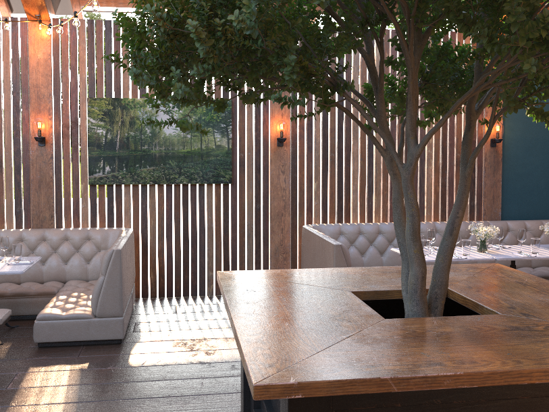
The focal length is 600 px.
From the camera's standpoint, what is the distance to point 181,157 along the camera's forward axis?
6.94 metres

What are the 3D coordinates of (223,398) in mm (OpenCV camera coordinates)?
(-350, 1330, 4174)

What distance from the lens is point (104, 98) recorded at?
6755 mm

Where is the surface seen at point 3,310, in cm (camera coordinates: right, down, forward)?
(-226, 87, 500)

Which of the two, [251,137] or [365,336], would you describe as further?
[251,137]

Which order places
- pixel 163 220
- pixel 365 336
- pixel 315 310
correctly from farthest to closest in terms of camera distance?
pixel 163 220 > pixel 315 310 > pixel 365 336

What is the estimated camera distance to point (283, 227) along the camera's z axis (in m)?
7.27

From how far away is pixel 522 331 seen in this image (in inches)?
91.5

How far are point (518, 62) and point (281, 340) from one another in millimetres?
1378

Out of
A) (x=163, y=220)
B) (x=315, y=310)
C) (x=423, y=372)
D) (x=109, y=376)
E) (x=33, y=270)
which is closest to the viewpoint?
(x=423, y=372)

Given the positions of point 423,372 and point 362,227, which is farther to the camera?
point 362,227

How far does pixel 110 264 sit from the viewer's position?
5270 millimetres

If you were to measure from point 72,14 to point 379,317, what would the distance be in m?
5.86

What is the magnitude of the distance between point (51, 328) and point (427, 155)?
4.78m

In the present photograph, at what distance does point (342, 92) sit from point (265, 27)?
431 mm

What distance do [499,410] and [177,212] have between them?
5349 mm

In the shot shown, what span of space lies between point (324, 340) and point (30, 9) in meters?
5.76

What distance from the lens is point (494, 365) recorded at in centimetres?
196

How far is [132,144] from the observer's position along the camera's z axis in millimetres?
6847

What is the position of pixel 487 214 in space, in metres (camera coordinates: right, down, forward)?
(2.72, 0.11, 7.66)

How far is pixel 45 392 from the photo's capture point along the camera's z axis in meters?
4.28

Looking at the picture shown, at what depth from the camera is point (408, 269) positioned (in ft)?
9.24

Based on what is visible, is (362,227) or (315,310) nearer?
(315,310)
